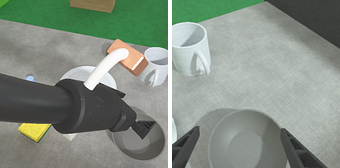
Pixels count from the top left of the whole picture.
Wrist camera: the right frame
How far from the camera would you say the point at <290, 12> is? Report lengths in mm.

520 millimetres

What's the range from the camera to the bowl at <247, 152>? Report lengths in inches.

9.9 inches

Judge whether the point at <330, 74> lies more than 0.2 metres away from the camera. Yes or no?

yes

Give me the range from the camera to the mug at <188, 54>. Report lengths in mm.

278 millimetres

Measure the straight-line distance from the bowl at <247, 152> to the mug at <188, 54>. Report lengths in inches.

8.2 inches

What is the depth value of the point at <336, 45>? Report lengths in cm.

45.9 centimetres

